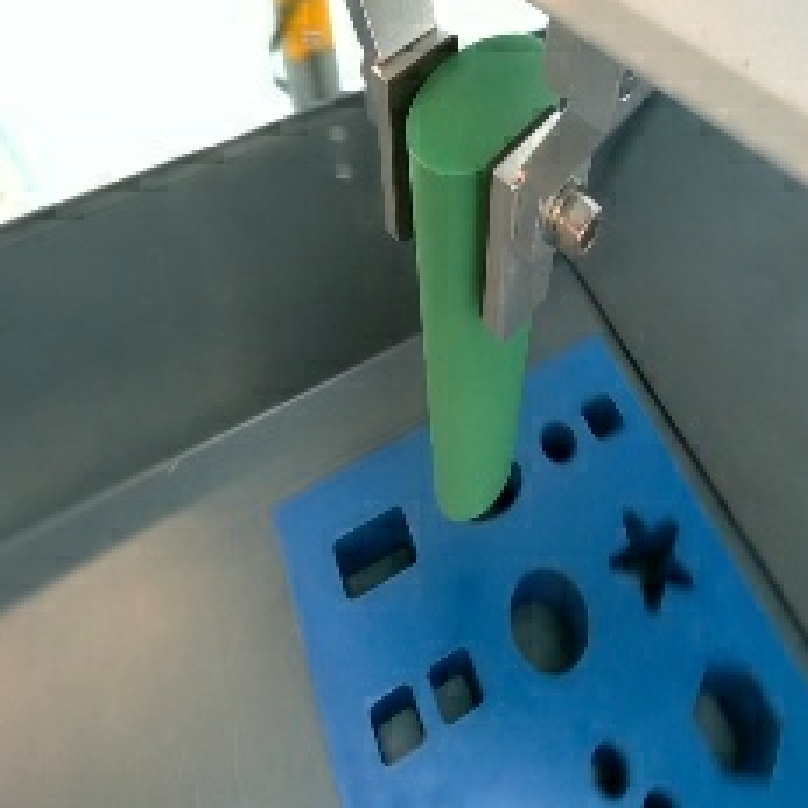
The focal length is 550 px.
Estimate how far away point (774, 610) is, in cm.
34.0
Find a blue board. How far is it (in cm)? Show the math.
Pixel: (596, 638)
Endpoints: (337, 773), (734, 567)
Size in the image = √((734 − 337)² + (773 − 567)²) = 447 px
Real size ≈ 22.8 cm
Distance = focal length × real size ÷ size in the image = 550 × 22.8 ÷ 447 = 28.1 cm
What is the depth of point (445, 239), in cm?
13.1
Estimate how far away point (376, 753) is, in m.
0.26
